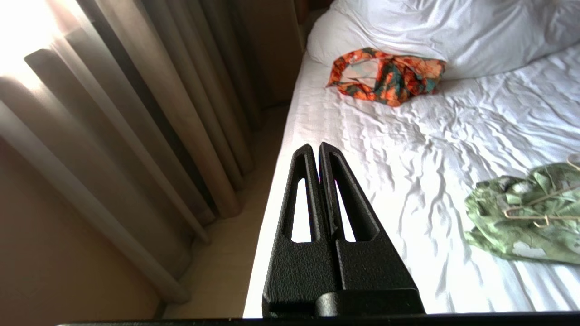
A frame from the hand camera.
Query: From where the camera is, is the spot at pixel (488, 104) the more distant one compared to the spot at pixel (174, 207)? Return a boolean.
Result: False
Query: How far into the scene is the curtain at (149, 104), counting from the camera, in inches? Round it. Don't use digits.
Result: Forty inches.
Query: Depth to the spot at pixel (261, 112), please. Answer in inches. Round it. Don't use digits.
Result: Ninety-two inches.
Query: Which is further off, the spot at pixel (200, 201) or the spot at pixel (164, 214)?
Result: The spot at pixel (200, 201).
